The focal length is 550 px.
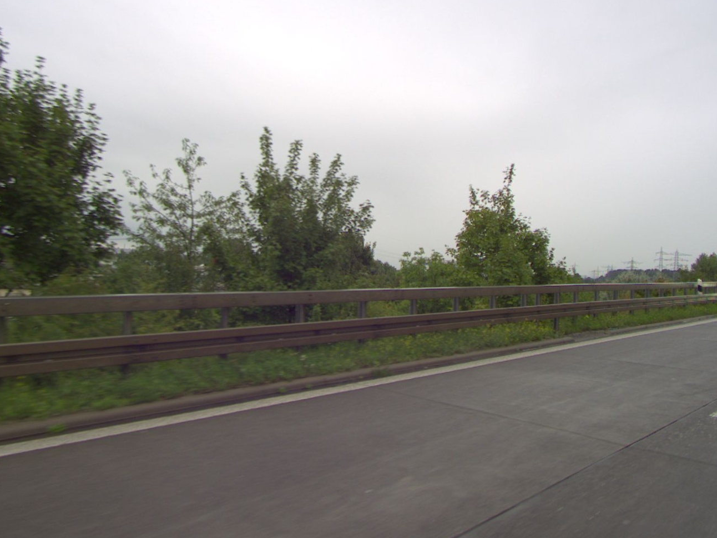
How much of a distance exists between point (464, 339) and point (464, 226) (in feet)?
57.6

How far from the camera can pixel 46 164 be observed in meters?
11.1

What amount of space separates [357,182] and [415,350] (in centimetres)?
776

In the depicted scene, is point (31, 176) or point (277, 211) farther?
point (277, 211)

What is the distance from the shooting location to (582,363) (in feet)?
30.7

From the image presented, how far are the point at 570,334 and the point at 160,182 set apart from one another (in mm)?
11435

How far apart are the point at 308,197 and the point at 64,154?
220 inches

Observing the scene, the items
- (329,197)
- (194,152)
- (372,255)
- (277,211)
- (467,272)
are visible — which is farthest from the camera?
(372,255)

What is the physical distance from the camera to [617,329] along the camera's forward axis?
1444 centimetres

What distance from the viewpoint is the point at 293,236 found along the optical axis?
563 inches

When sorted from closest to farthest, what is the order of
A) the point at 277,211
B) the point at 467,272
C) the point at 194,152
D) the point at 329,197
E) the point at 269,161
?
the point at 277,211 → the point at 329,197 → the point at 269,161 → the point at 194,152 → the point at 467,272

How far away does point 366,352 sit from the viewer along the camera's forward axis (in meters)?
8.46

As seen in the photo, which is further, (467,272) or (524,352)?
(467,272)

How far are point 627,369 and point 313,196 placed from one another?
903 centimetres

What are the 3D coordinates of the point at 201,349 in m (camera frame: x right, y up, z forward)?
(-1.88, -0.92, 6.44)

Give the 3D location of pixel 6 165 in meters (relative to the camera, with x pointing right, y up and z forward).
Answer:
(-6.71, 1.91, 9.88)

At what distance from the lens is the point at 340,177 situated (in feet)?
45.5

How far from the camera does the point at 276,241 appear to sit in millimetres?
13446

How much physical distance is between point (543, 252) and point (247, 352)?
18.5m

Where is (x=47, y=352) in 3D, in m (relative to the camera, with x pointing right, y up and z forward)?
(-3.14, -0.81, 5.29)

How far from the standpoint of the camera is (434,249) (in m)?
25.7

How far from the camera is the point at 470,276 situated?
2292cm

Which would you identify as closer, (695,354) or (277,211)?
(695,354)
